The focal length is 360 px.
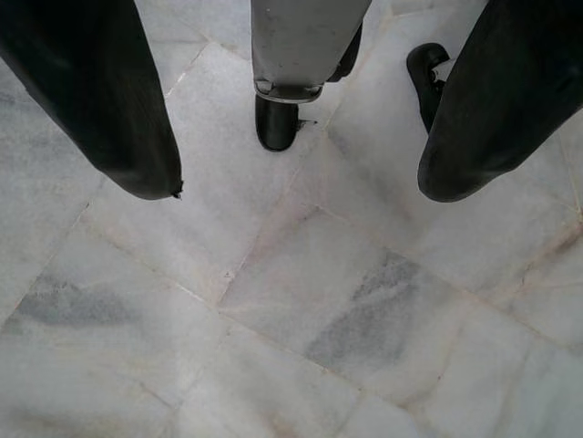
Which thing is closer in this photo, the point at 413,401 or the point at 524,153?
the point at 524,153

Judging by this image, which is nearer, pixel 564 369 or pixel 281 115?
pixel 281 115

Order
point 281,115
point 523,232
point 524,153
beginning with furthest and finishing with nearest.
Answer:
1. point 523,232
2. point 281,115
3. point 524,153

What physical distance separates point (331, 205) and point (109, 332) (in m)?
0.436

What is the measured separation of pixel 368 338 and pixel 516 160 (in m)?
0.618

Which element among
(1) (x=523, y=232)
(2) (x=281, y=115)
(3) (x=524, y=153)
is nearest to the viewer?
(3) (x=524, y=153)

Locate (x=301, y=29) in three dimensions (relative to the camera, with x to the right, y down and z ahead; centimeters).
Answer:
(0.4, -9.8, 18.4)

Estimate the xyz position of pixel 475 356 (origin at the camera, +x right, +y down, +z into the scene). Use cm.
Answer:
(34.1, 24.6, 67.5)

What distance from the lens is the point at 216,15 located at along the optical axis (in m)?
0.591

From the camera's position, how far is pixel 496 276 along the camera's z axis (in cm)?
67.6

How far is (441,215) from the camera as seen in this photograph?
65.7 centimetres

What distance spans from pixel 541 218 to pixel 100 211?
0.791 metres

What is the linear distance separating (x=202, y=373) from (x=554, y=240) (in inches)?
27.29

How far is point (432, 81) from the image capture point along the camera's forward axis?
599mm

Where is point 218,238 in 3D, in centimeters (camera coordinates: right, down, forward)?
(-12.7, 2.4, 61.9)

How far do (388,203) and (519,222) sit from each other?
10.16 inches

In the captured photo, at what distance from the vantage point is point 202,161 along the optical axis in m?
0.606

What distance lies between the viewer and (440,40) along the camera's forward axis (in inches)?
24.59

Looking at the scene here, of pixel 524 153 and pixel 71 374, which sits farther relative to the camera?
pixel 71 374

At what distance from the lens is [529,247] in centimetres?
68.1

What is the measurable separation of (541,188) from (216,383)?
2.266ft

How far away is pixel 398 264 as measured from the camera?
0.654 metres

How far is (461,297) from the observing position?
0.669 metres
